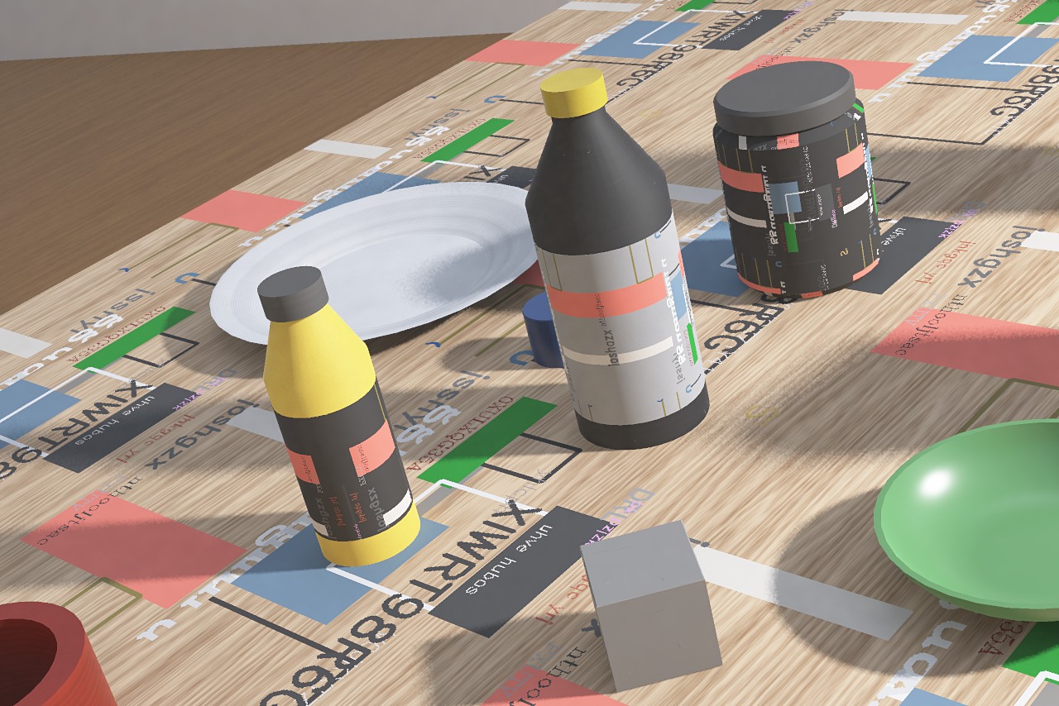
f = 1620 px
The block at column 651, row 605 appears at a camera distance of 641 mm.
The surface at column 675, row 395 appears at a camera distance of 809 mm.
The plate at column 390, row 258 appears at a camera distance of 1089 mm.
